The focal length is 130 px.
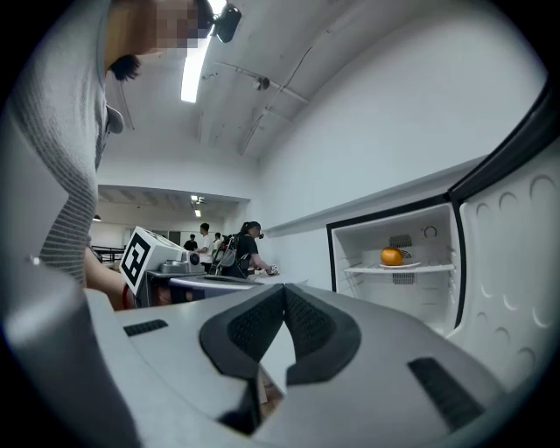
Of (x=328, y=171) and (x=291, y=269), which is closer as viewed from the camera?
(x=328, y=171)

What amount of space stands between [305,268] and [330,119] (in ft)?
6.10

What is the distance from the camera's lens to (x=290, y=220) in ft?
5.92

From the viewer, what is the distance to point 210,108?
1552mm

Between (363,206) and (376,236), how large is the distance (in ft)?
2.21

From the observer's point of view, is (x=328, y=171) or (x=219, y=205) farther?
(x=219, y=205)

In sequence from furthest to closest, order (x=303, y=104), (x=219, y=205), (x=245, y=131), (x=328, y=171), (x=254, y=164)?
1. (x=219, y=205)
2. (x=254, y=164)
3. (x=245, y=131)
4. (x=303, y=104)
5. (x=328, y=171)

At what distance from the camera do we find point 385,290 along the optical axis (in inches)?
17.21

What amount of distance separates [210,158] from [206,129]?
0.57 metres

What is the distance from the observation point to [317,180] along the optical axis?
1438 mm

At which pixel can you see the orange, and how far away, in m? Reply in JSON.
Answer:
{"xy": [391, 256], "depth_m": 0.328}

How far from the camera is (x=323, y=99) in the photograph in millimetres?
1320

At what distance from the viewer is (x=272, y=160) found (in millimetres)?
2379

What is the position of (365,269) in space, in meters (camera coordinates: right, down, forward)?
(0.290, 0.176, 0.410)

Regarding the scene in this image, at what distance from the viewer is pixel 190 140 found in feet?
6.72

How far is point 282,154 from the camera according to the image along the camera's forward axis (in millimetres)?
2107

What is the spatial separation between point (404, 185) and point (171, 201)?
5.89 m

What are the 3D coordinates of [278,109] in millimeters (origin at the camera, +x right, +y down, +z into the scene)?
(-80, -1715, 1702)
